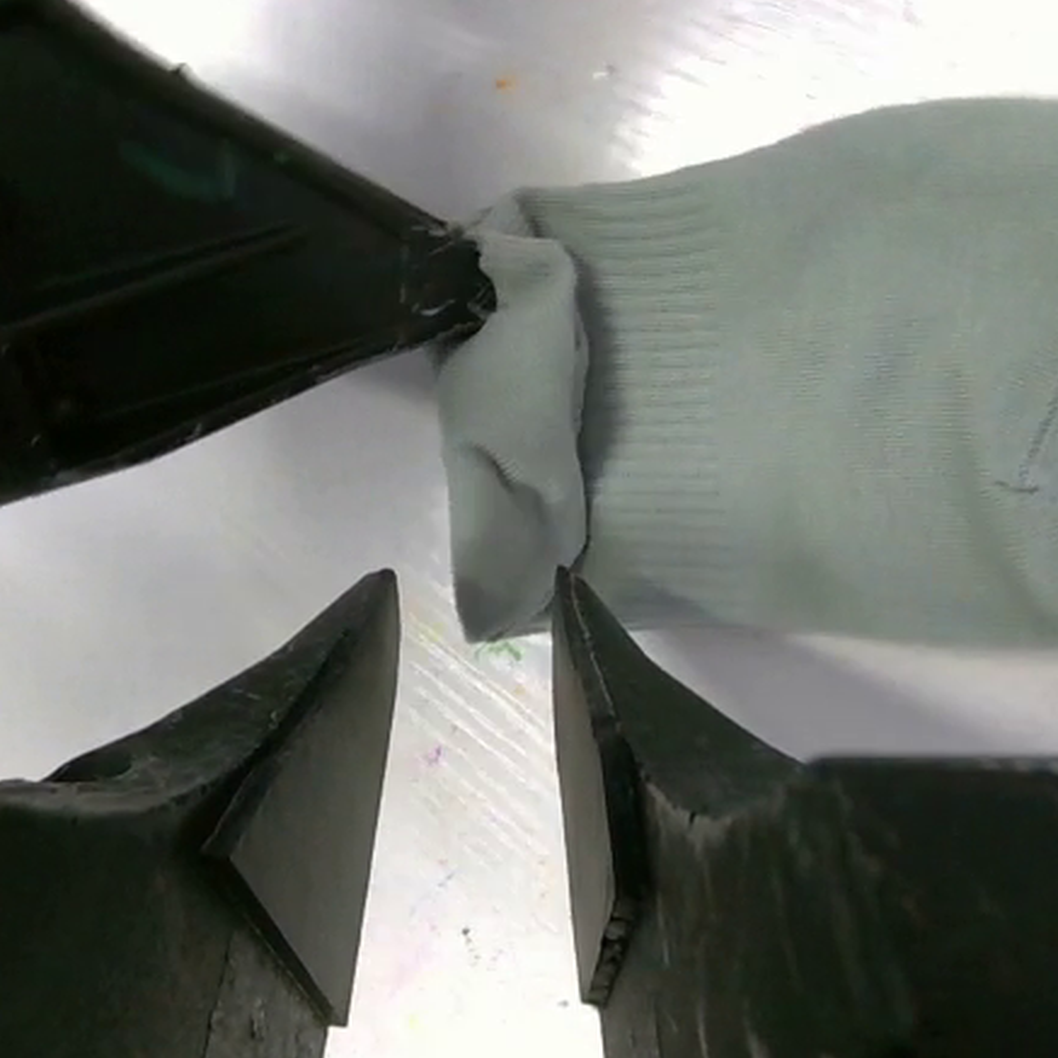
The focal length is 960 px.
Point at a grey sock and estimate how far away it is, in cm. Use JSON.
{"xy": [904, 371], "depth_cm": 14.3}
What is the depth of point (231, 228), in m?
0.142
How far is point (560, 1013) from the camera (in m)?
0.190
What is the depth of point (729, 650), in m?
0.165
